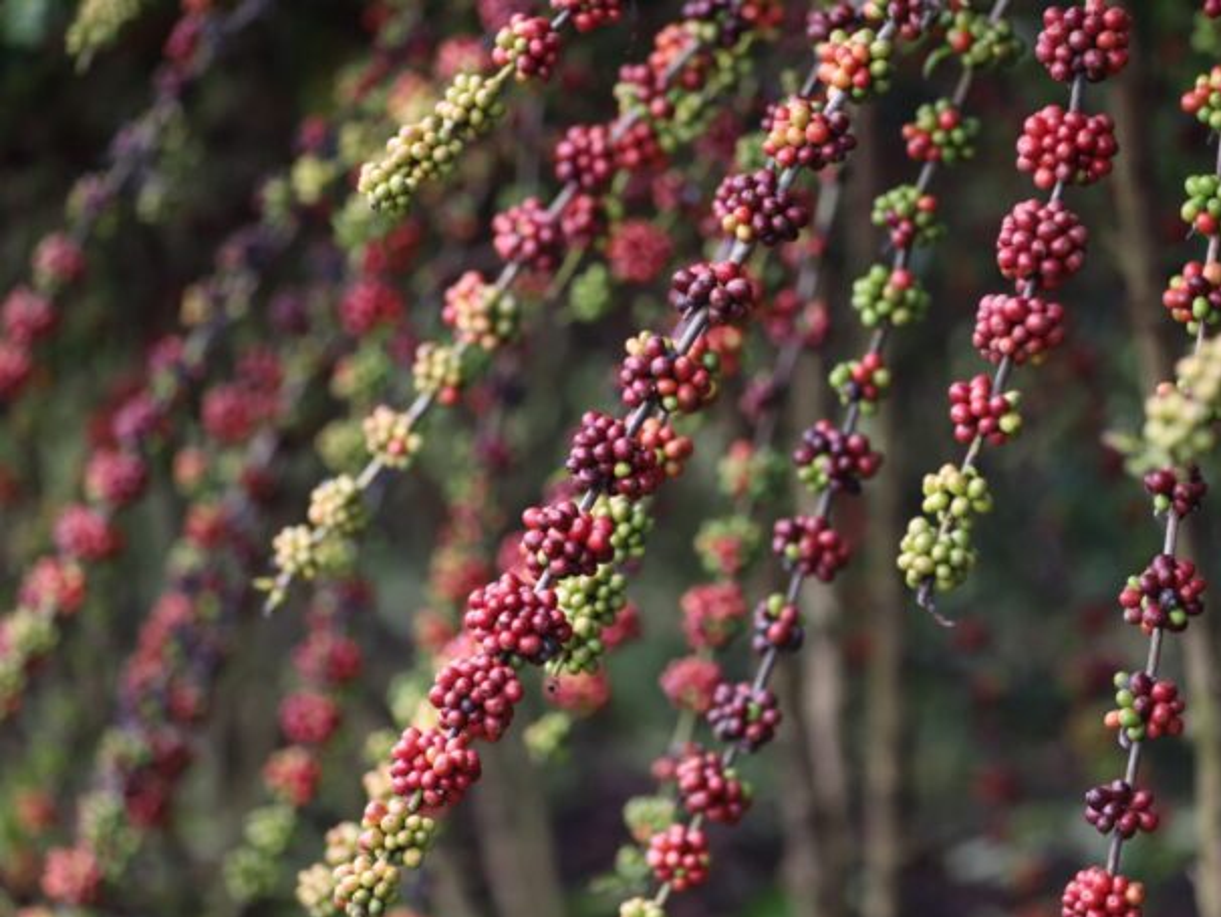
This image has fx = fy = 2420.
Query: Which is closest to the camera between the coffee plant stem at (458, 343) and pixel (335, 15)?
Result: the coffee plant stem at (458, 343)
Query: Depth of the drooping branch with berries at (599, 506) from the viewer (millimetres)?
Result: 1132 millimetres
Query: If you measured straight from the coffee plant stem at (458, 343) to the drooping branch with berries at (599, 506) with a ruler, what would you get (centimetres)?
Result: 20.2 centimetres
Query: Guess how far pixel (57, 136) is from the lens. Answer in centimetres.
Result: 193.4 centimetres
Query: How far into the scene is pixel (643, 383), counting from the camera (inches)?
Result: 43.9 inches
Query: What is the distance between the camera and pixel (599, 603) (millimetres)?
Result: 1135 millimetres
